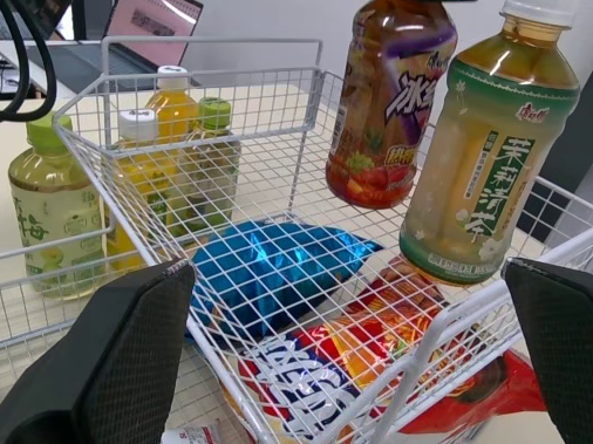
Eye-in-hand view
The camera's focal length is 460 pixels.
Q: Splitting the image down the middle, would the left piece hold less or more of the laptop than the right piece?
A: More
Q: Were both items moved onto the same ray from the camera without changing their distances, which would be the occluded one, the laptop or the lime cap at <215, 110>?
A: The laptop
